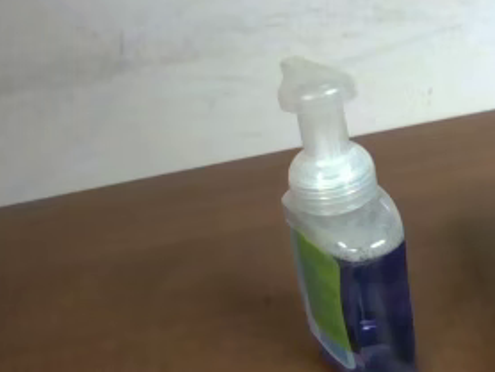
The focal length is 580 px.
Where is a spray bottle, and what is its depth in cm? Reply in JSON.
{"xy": [348, 235], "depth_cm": 26.3}
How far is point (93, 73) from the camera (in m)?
0.57
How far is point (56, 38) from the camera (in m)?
0.55
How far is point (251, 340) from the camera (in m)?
0.38
